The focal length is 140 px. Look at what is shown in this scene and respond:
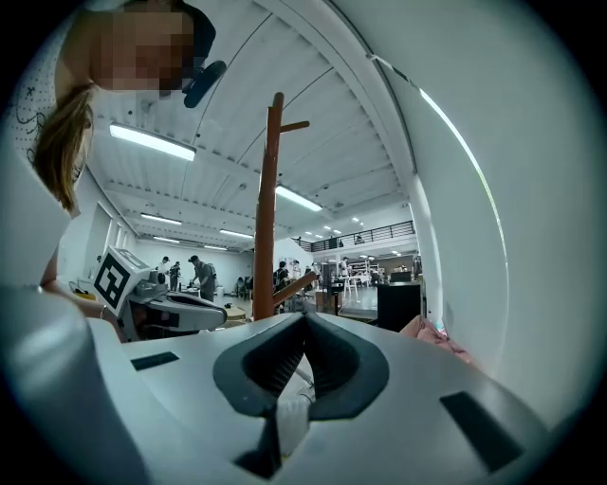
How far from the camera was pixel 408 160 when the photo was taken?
1585mm

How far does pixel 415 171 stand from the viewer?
67.86 inches

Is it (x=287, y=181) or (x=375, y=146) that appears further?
(x=287, y=181)

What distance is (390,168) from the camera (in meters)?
2.15

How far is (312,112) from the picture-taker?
1.34 m

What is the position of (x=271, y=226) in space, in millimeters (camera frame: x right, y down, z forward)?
(-55, -25, 243)

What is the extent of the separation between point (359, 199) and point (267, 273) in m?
3.44

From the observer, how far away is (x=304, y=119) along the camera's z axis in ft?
4.74

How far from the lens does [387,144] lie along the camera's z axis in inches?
60.96

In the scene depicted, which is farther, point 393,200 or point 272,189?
point 393,200

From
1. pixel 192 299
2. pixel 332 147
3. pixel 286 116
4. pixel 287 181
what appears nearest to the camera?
pixel 192 299

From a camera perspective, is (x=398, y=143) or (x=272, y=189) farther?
(x=398, y=143)

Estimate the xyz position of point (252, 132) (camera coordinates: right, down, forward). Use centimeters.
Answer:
(-67.3, -145.0, 157.1)

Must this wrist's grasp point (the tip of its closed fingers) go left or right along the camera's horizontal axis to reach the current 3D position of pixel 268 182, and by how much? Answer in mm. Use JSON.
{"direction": "left", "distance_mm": 59}

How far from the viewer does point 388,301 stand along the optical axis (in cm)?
116.1

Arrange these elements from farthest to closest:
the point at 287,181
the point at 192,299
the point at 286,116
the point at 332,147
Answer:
the point at 287,181, the point at 332,147, the point at 286,116, the point at 192,299

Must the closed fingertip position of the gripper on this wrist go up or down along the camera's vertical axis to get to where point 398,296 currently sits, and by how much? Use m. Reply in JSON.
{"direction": "down", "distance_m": 0.439}

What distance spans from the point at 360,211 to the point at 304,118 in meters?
2.45

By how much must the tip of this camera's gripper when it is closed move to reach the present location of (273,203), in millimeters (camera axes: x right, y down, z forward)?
(-48, -123, 146)

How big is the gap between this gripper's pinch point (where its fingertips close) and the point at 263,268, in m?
0.13

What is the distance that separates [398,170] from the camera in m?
1.96

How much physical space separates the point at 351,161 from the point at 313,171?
2.191ft

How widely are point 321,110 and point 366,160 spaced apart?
3.697ft

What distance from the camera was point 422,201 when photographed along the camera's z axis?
5.632 feet

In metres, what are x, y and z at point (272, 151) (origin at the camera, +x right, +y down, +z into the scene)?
(-0.064, -0.189, 0.267)

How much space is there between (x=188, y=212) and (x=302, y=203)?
10.815ft

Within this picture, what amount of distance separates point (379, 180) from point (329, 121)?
1.59m
